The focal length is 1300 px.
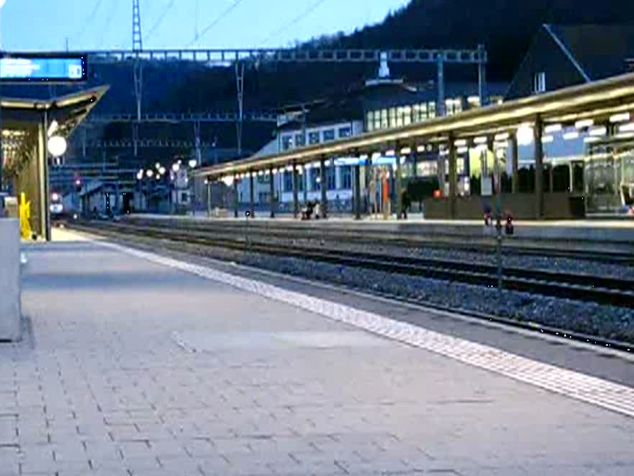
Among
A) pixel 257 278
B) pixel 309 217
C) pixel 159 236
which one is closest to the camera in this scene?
pixel 257 278

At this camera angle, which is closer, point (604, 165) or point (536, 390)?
point (536, 390)

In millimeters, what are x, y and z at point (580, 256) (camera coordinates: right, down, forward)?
(6587, 460, 32448)

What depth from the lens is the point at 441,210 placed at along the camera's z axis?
185ft

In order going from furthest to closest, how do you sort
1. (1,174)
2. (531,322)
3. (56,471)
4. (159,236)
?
(159,236)
(1,174)
(531,322)
(56,471)

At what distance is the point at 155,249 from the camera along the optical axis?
46.0 m

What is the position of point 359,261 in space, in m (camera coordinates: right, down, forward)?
(1.07, 0.59, 32.68)

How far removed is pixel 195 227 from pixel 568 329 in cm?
6178

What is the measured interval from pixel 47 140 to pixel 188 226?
34.6 meters

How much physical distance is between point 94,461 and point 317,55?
43.7m

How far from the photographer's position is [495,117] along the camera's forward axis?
151ft

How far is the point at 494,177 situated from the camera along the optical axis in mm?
42898

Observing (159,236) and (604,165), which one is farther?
(159,236)

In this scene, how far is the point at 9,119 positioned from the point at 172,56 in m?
8.14

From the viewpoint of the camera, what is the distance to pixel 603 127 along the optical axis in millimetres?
48369

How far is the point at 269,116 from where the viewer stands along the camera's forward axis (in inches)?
2960

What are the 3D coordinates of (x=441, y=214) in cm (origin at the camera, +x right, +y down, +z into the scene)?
(541, -102, 5659)

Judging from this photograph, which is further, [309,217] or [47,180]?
[309,217]

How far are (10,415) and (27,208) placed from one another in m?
45.1

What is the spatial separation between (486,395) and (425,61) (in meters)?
42.7

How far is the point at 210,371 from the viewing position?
1148 cm

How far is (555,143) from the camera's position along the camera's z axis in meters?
55.6

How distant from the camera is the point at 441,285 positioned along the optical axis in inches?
973
